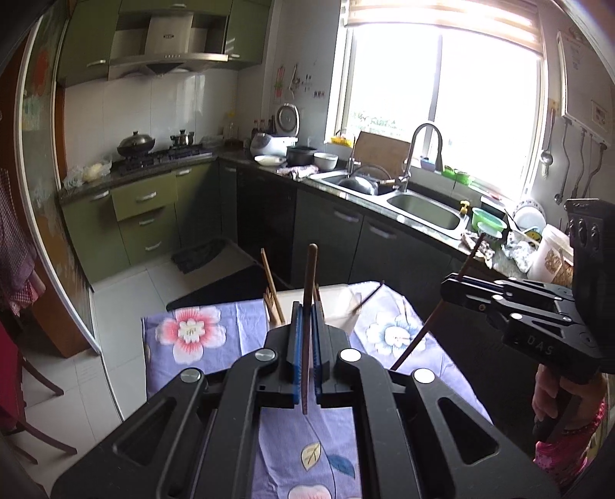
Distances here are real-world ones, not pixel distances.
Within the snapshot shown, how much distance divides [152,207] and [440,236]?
1.657 meters

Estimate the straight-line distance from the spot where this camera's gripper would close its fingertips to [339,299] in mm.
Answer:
245

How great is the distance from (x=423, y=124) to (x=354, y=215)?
0.612 metres

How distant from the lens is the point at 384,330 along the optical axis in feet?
1.661

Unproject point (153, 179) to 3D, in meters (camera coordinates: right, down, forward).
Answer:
(-0.991, -0.474, 1.266)

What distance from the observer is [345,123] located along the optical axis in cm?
159.5

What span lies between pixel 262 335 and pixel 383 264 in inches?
26.59

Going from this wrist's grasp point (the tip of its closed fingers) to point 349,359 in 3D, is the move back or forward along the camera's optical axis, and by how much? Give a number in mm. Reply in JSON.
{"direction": "back", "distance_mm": 54}

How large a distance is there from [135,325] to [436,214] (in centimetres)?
189.6

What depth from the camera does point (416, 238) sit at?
82.9 centimetres

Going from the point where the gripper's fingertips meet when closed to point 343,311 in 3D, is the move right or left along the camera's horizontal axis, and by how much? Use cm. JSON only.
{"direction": "right", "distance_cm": 5.7}

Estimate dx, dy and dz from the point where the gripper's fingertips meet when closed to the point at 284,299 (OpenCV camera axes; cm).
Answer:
(-3.2, 3.9, 22.8)

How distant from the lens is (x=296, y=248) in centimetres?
137.8

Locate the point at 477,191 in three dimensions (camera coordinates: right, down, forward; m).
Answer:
(0.944, -0.329, 1.011)

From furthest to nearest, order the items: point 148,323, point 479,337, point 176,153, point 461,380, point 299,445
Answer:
point 176,153, point 479,337, point 148,323, point 461,380, point 299,445

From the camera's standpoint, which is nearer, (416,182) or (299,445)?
(299,445)

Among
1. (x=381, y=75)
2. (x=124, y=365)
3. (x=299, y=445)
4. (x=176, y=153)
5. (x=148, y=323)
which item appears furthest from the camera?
(x=176, y=153)

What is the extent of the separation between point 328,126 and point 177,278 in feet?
5.259

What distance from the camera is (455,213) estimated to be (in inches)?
41.02

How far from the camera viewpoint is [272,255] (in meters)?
1.590

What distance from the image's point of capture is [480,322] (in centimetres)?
71.5

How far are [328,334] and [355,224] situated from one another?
0.957m

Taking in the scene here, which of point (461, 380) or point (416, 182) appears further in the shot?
point (416, 182)

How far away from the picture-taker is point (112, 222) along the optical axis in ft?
3.994

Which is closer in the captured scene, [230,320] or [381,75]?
[230,320]

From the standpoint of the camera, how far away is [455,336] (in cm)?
80.9

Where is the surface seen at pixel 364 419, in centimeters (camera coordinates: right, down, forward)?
(1.6, 4.6, 5.2)
